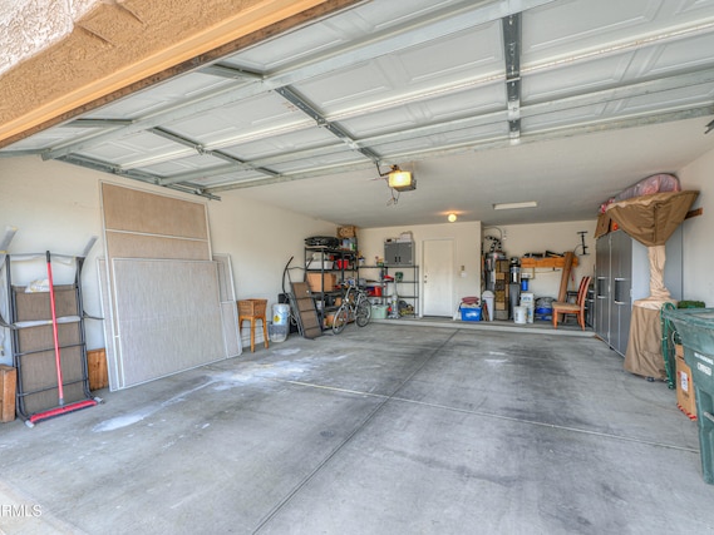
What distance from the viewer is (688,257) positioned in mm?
3836

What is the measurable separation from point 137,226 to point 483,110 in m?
4.05

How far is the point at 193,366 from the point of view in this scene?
4.31 meters

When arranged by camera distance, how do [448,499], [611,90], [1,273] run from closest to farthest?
[448,499], [611,90], [1,273]

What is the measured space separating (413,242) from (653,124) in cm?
623

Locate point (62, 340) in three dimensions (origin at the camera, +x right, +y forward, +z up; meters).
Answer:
(-2.92, 3.18, -0.72)

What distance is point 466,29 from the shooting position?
164 cm

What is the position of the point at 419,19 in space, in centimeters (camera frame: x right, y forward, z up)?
(30, 155, 118)

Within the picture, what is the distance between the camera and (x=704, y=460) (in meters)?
1.93

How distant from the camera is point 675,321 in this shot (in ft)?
6.71

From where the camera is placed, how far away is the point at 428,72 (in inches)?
79.2

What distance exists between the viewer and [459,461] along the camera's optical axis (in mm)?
2175

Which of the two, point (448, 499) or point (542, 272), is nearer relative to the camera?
point (448, 499)

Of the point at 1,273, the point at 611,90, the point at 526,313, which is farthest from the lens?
the point at 526,313

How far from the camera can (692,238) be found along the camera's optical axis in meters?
3.75

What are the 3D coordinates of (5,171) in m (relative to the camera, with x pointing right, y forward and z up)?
(-3.33, 3.04, 0.92)

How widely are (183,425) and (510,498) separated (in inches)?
97.3

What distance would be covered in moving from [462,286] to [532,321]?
1765mm

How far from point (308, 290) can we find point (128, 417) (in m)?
4.18

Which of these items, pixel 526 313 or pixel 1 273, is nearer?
pixel 1 273

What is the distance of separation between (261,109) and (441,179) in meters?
2.79

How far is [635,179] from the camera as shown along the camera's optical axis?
4.41 meters

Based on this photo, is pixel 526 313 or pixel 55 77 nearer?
pixel 55 77
